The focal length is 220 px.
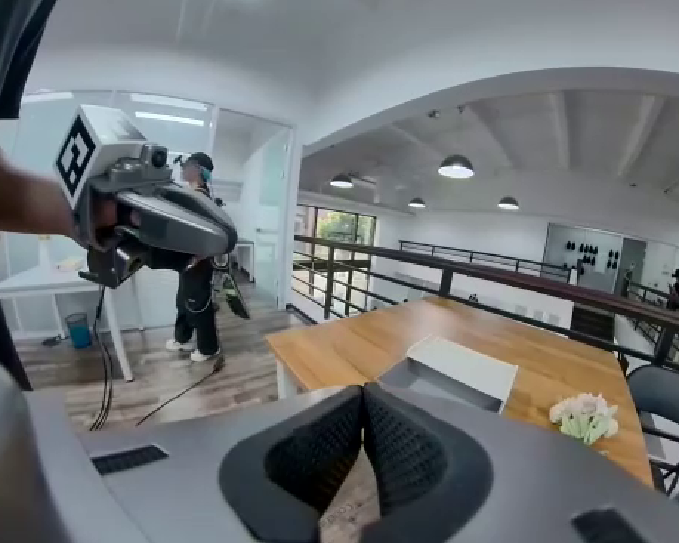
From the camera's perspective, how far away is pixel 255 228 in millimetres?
3576

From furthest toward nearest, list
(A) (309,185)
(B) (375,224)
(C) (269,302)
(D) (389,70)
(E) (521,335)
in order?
(B) (375,224), (A) (309,185), (C) (269,302), (D) (389,70), (E) (521,335)

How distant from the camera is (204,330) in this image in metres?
1.724

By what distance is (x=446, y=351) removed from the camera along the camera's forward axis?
0.520 metres

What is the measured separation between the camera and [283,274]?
294.2 cm

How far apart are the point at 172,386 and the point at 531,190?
25.941ft

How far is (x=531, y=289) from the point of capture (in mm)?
925

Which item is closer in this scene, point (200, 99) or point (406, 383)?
point (406, 383)

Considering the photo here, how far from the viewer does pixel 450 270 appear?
1.332 m

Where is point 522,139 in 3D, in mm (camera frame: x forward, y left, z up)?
(3459, -3824, 2854)

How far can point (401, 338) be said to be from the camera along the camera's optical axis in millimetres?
748

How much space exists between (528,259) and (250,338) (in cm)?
709.3

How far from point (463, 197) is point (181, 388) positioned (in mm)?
7522

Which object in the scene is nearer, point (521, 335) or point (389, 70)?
point (521, 335)

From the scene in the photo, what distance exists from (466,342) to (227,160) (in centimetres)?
307.2

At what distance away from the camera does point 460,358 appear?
0.486 meters

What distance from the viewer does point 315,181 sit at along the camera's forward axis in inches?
228.16

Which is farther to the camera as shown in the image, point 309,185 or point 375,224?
point 375,224

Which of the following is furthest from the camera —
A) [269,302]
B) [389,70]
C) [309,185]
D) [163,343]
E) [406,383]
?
[309,185]

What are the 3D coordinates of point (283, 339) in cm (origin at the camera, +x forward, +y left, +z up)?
(69.2, 18.0, -21.5)

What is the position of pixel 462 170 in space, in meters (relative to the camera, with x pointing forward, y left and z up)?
(2.812, -1.756, 1.480)

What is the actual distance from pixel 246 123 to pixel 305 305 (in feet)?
8.022

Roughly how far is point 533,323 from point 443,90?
1623 millimetres
